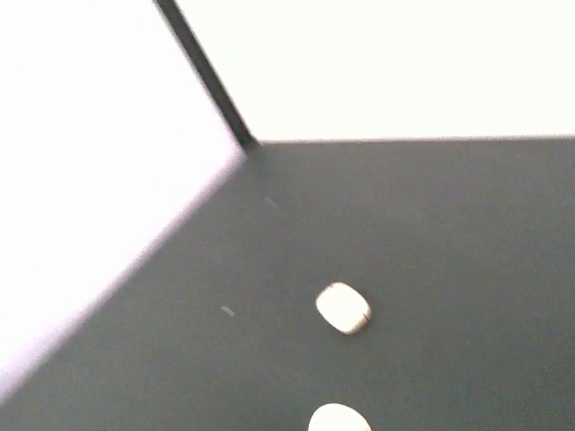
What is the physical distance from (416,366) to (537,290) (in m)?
0.142

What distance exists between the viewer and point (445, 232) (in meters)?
0.538

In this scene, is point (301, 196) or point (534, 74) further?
point (301, 196)

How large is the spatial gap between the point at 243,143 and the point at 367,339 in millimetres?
643

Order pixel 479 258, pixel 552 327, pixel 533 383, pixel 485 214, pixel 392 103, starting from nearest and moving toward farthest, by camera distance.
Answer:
pixel 533 383
pixel 552 327
pixel 479 258
pixel 485 214
pixel 392 103

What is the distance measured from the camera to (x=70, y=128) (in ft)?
2.509

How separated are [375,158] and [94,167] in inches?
18.81

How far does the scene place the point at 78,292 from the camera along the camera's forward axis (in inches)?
31.15

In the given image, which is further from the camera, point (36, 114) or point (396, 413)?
point (36, 114)

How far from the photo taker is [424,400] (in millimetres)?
393

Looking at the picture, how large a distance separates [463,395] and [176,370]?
13.61 inches

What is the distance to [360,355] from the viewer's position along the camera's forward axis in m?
0.460

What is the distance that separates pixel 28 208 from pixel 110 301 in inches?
7.51

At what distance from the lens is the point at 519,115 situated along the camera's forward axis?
0.608 metres

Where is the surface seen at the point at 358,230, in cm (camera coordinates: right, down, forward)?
(9.9, 2.0, 61.5)

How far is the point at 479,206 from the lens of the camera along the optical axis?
0.546m

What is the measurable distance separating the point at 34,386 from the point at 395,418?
1.760 ft

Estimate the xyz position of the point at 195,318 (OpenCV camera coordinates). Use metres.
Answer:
(-0.123, 0.141, 0.626)

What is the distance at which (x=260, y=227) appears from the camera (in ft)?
2.382

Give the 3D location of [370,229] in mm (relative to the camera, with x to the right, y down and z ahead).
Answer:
(114, 18, 604)

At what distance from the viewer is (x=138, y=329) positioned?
0.662 metres

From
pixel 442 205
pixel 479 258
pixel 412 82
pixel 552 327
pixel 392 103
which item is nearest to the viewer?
pixel 552 327

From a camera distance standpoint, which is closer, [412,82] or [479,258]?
[479,258]
